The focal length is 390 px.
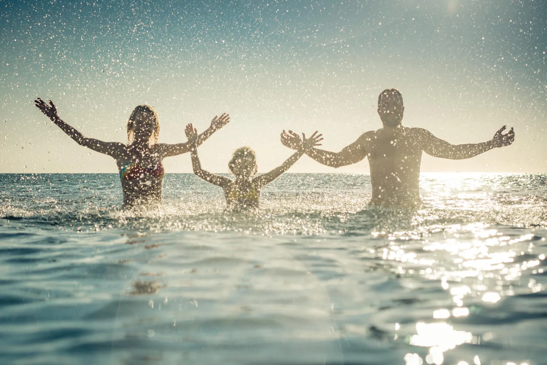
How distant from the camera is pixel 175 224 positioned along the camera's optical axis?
20.1 feet

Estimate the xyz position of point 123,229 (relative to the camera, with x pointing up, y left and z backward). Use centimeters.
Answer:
(-68, 217, -557)

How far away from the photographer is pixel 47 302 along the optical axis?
2.67 metres

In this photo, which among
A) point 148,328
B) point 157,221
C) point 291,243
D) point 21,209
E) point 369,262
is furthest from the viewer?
point 21,209

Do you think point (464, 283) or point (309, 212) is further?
point (309, 212)

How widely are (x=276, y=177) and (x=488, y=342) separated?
571cm

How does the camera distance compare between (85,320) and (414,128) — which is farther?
(414,128)

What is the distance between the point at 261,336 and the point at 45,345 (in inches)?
45.0

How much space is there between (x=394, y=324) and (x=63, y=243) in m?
4.09

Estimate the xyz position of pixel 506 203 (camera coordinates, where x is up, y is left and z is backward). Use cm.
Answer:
(-52, -582, -962)

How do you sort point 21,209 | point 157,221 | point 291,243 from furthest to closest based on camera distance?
point 21,209 → point 157,221 → point 291,243

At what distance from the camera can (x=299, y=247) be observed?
14.4 ft

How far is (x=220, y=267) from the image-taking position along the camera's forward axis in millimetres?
3543

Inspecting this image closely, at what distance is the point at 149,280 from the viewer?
314cm

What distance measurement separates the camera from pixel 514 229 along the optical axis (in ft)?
17.6

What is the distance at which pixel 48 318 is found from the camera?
2.38m

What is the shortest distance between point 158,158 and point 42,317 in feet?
18.0

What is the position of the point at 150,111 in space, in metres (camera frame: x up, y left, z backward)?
(1.36, 2.37, -7.44)

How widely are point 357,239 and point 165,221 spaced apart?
3198mm

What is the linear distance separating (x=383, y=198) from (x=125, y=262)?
522cm

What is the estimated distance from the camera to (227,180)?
7859 millimetres

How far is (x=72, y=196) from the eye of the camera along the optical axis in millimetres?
17344
